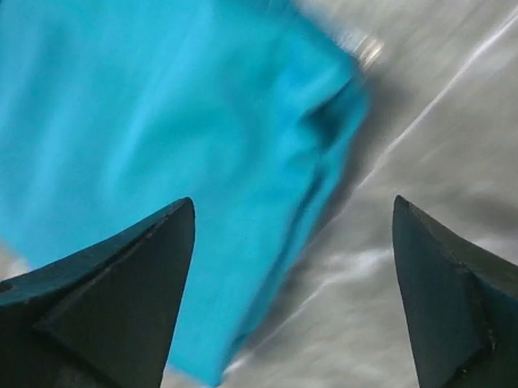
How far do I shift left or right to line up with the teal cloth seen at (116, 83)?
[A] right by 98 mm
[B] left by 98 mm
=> B
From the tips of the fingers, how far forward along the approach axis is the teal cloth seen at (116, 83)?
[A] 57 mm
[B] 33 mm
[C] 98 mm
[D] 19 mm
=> C
